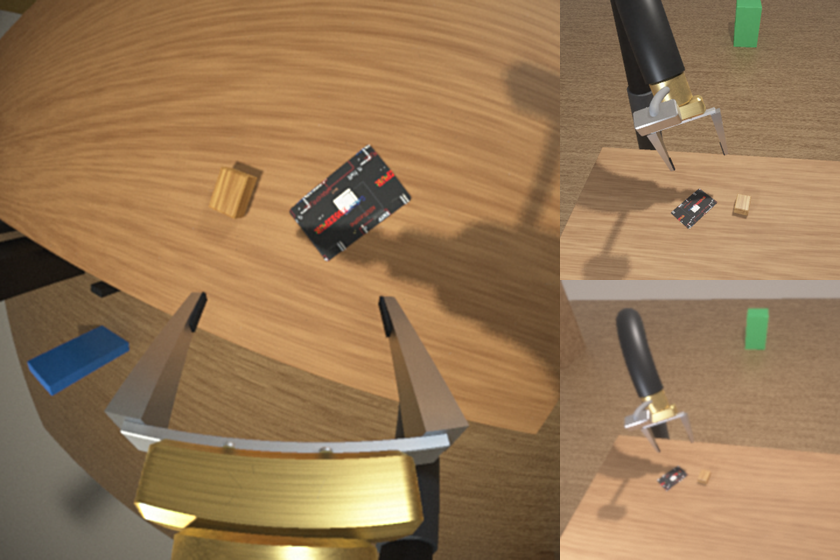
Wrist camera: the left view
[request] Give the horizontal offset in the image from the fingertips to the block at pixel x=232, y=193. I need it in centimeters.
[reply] Something like 5.4 centimeters to the left.
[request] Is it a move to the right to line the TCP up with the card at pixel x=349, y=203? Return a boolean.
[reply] True
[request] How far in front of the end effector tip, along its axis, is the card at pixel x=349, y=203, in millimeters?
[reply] 83 millimeters from the fingertips.
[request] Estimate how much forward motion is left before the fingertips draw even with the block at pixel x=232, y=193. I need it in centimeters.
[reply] 9.7 centimeters ahead.
